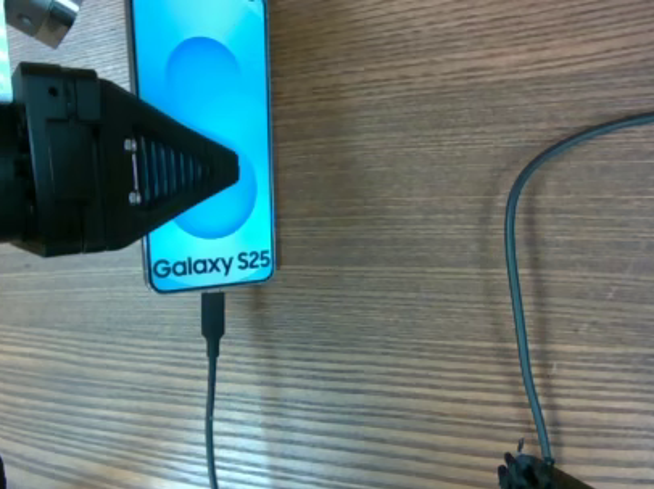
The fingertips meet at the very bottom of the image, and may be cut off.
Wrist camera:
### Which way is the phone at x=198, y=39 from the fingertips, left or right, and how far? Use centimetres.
left by 2.7 cm

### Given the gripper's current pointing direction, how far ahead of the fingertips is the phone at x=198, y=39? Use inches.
7.6 in

